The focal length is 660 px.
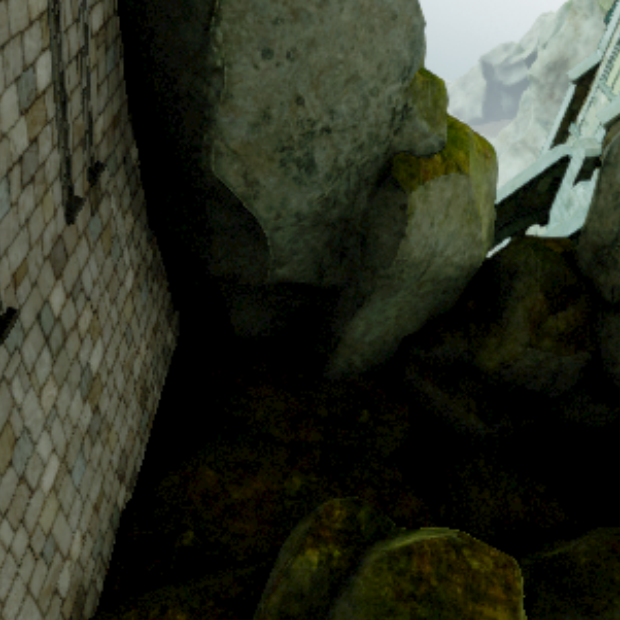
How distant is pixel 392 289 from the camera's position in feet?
37.7

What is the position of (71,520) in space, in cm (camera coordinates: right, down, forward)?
(-296, 271, 870)

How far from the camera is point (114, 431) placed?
1043 cm

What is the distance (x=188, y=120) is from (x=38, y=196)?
2.41 metres

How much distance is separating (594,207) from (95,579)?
10.4 meters

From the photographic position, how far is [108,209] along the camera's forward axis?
1019cm

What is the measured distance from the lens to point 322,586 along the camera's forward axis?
26.1 ft

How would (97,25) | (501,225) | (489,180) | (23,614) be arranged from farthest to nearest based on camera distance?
(501,225), (489,180), (97,25), (23,614)

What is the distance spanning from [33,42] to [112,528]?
678 cm

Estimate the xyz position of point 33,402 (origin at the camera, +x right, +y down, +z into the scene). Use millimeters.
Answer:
(-2969, 1062, 7726)

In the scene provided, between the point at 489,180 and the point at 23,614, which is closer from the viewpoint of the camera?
the point at 23,614

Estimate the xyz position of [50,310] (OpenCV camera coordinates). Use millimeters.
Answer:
(-2927, 44, 8195)

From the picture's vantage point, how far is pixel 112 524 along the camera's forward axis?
1034 centimetres

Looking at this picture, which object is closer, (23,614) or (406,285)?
(23,614)

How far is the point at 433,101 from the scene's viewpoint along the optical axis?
10361mm

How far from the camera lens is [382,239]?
35.3ft

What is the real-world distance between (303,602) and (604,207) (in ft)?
28.5

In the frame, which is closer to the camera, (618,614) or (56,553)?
(56,553)

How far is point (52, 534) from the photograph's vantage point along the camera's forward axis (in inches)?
322

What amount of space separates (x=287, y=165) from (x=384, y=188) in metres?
1.68

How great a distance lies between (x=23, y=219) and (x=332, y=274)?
5.49 meters

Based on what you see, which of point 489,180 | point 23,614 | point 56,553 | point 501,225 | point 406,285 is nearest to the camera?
point 23,614

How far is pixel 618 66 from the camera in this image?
25.0 m
